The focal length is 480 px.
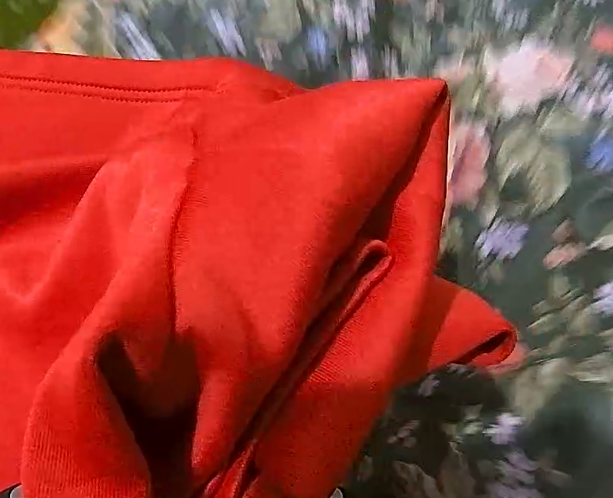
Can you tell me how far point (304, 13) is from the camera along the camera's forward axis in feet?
0.935

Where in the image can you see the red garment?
[105, 176]

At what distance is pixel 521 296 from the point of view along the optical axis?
0.184 m

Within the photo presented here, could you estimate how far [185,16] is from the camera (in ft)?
0.947

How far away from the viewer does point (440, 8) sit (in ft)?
0.915

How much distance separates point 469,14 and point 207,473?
295mm

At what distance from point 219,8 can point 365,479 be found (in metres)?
0.282

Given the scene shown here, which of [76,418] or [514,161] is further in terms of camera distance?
[514,161]

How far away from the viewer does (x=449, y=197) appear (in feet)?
0.769

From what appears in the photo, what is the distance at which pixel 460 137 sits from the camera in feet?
0.771

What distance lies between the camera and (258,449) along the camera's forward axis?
3.17 inches

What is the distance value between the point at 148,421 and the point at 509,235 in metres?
0.176

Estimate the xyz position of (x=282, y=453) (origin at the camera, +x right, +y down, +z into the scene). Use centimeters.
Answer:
(-0.3, 3.6, 8.0)

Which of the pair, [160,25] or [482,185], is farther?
[160,25]

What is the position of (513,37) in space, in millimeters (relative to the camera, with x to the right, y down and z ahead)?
(124, -117, 236)

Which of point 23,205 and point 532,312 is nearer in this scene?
point 23,205

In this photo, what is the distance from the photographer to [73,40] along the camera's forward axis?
28.8 centimetres

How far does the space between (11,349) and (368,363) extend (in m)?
0.102
